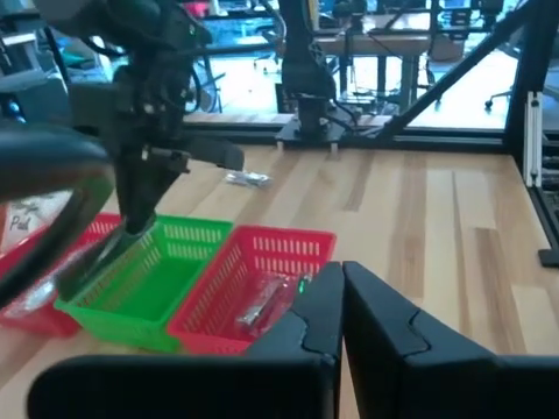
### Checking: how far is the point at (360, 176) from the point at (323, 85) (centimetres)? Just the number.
17.9

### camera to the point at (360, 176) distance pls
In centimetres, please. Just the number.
61.1

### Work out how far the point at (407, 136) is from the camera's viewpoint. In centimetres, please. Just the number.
67.6

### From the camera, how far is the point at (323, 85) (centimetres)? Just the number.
65.9

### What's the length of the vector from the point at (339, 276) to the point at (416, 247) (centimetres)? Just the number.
38.0

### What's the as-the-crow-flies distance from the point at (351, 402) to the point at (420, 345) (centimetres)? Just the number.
26.8

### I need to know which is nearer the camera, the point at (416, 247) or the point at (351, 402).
point at (351, 402)

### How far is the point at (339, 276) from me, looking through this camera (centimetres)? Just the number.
9.2

